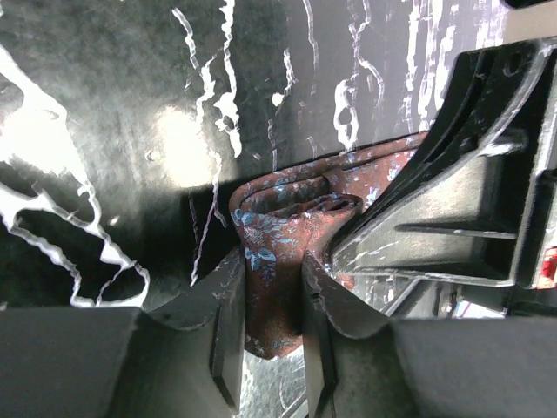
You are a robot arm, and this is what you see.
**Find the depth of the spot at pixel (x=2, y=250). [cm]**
9.3 centimetres

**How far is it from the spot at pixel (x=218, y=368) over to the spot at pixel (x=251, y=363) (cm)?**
12.8 centimetres

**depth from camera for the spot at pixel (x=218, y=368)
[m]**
0.070 metres

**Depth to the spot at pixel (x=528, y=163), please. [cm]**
13.4 centimetres

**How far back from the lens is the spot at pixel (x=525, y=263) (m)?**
0.145 metres

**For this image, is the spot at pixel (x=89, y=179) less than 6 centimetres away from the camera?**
Nope

